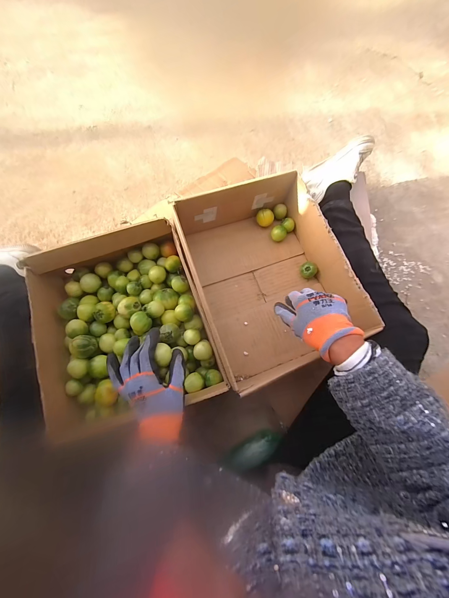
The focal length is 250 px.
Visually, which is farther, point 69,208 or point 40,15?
point 40,15

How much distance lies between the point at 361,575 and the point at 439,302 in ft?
2.309

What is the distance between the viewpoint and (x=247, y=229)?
0.571 metres

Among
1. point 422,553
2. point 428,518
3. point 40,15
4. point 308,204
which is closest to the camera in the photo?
point 422,553

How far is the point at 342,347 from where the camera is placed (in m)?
0.320

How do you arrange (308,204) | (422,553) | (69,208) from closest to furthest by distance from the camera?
(422,553)
(308,204)
(69,208)

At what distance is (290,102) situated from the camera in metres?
0.873

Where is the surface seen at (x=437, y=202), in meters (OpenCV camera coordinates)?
(0.654, -0.296, 0.751)

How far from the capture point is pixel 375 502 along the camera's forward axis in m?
0.311

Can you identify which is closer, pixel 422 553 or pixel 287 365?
pixel 422 553

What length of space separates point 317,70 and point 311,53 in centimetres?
14.2

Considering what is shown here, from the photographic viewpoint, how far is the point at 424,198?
753 millimetres

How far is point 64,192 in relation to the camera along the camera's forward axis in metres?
0.739

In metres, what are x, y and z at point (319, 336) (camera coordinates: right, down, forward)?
(0.128, 0.051, 0.331)

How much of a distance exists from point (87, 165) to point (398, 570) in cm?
100.7

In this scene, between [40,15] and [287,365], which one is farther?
[40,15]

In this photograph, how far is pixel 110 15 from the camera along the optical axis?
1.083 metres

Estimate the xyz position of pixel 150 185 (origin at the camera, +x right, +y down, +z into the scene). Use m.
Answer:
(-0.226, -0.345, 0.745)

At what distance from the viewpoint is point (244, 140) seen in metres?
0.815

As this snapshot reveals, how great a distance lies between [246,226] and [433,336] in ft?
1.753

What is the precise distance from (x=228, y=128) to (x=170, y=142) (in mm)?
207

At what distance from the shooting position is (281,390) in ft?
1.833

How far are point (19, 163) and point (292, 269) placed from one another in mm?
894
